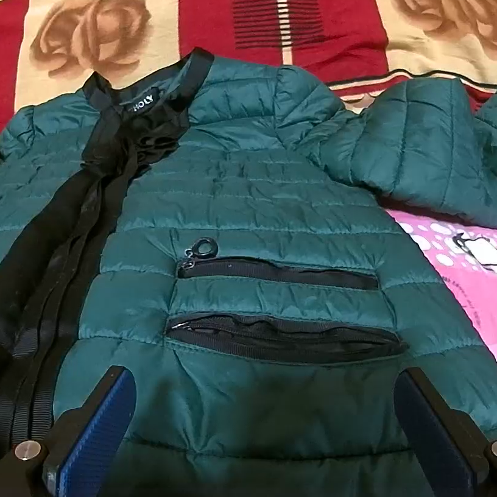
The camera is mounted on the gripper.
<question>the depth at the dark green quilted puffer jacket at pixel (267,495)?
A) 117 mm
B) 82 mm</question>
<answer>A</answer>
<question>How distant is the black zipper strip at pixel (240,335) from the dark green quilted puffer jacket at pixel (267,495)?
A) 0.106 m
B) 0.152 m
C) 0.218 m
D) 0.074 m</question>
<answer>D</answer>
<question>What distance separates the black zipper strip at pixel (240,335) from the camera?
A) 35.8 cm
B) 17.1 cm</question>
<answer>B</answer>
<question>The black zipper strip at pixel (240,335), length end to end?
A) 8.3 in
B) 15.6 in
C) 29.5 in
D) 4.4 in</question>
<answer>D</answer>
